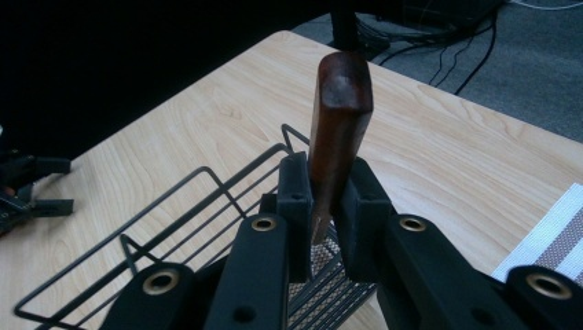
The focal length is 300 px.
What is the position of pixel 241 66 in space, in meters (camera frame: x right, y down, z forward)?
(-0.087, -0.172, 0.525)

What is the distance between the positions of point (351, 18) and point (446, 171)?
1.326 metres

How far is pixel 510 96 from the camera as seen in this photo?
1.117 metres

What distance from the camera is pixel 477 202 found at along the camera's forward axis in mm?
266

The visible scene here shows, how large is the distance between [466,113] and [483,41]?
1326 millimetres

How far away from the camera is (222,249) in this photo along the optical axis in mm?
290

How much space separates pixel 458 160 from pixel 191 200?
0.968 feet

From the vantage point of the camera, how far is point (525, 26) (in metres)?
1.340

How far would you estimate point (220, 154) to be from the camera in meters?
0.393

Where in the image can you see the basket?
(171,200)

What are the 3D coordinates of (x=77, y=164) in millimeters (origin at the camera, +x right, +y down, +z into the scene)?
(-336, -1, 467)

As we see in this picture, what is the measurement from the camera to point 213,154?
0.396 metres

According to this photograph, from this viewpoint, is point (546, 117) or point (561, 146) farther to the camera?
point (546, 117)

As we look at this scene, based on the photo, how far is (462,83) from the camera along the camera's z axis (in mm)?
1227

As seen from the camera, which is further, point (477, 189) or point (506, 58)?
point (506, 58)

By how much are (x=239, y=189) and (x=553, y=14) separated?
1.750 meters

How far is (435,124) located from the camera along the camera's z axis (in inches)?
13.16

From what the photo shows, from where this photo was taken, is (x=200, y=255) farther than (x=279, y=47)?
No
